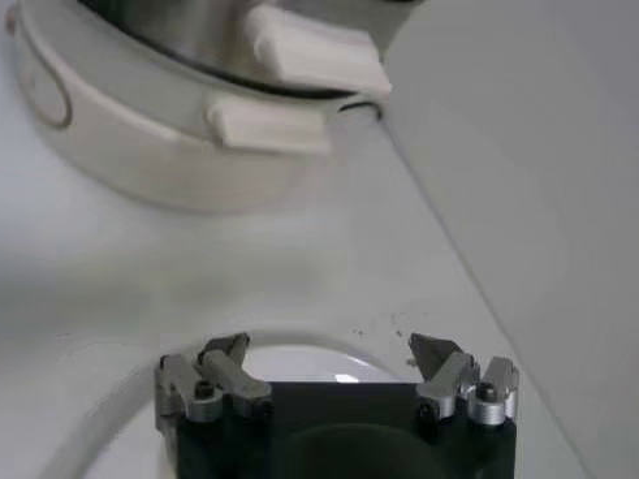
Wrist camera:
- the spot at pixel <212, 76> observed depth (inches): 9.7
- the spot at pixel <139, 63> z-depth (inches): 9.7
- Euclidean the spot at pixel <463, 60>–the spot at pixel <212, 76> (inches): 14.8
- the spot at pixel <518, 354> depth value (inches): 18.4
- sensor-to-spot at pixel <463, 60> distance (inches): 20.3
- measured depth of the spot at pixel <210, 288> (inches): 13.4
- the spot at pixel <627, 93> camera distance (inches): 15.0
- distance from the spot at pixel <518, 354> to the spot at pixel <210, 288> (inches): 13.5
